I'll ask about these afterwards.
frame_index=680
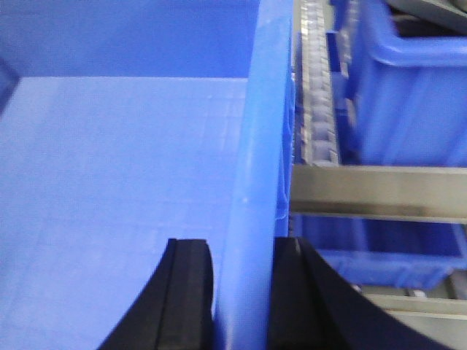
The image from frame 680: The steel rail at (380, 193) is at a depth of 42.0 centimetres.
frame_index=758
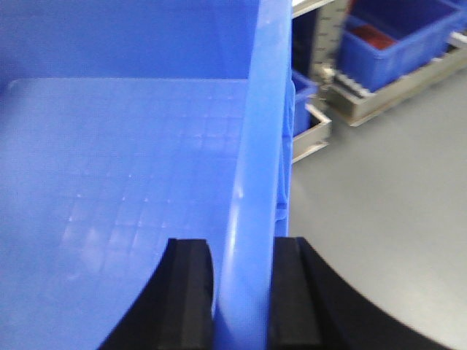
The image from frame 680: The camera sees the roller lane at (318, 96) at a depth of 50.8 centimetres.
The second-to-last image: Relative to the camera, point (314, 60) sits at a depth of 58.5 centimetres.
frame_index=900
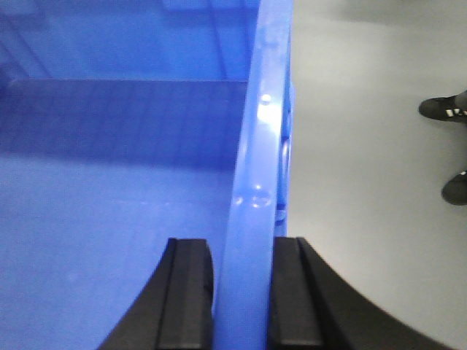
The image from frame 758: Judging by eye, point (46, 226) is 30.6 centimetres from the camera.
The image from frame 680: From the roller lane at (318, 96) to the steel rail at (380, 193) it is 16.5 centimetres.
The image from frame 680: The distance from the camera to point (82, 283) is 26.7 centimetres.
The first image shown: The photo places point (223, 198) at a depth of 33.7 centimetres.
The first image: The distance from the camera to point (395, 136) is 36.9 centimetres.
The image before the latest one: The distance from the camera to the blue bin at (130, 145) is 33.3 centimetres.
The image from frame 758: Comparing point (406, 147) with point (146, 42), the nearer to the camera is point (146, 42).
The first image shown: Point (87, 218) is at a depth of 29.4 centimetres.
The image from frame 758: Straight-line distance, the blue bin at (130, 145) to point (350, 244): 87.5 centimetres.
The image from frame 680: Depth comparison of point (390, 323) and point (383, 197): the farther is point (383, 197).
